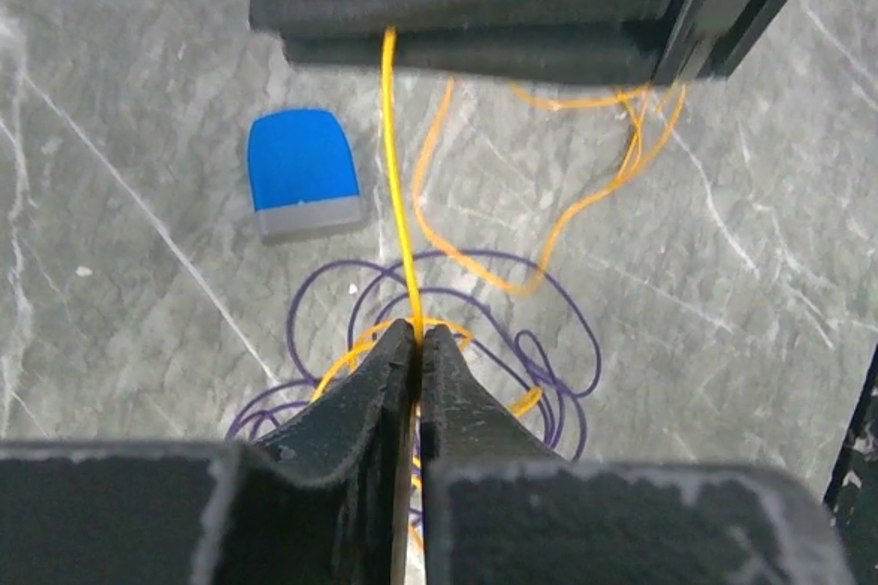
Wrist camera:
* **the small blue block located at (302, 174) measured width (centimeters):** 4
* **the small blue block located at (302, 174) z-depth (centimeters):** 26
